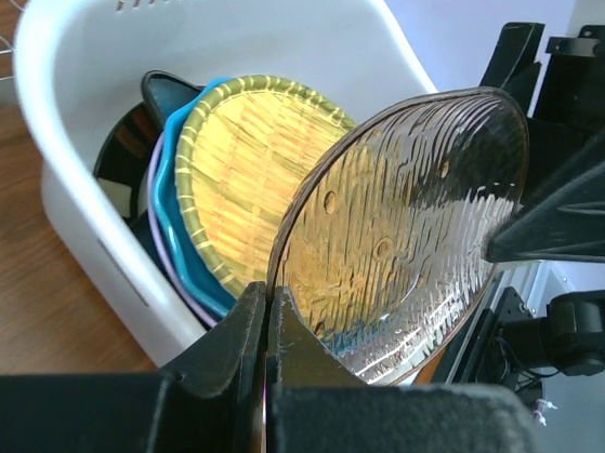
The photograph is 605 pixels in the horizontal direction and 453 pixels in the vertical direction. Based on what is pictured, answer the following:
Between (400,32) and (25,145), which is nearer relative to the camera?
(25,145)

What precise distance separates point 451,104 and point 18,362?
0.287m

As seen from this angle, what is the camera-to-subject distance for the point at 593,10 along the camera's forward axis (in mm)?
223

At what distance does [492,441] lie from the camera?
1.22 inches

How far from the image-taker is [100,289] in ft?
0.959

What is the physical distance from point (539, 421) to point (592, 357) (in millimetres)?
163

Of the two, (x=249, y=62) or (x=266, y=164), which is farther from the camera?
(x=249, y=62)

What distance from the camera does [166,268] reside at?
22.5 centimetres

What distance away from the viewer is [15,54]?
175 millimetres

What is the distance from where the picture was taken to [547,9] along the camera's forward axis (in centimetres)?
61.3

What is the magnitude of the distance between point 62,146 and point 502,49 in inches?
9.22

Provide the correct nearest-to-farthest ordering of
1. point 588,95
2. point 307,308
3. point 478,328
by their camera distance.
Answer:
point 307,308
point 588,95
point 478,328

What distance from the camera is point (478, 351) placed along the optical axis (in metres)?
0.548

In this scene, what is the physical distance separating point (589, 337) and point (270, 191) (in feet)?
1.369

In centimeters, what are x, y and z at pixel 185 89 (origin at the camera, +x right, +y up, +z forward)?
(-8.4, 9.9, 30.0)

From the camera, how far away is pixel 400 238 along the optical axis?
0.191 meters

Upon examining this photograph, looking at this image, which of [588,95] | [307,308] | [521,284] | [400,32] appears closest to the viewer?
[307,308]

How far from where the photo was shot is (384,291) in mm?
196

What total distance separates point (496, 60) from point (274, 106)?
0.468 ft

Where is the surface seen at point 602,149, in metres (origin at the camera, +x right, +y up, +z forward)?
(0.127, 0.032, 0.179)

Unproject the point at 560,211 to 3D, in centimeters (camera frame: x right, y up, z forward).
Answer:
(11.1, 0.6, 18.2)

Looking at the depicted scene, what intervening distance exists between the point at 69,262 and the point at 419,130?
0.837 feet

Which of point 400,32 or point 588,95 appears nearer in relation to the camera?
point 588,95
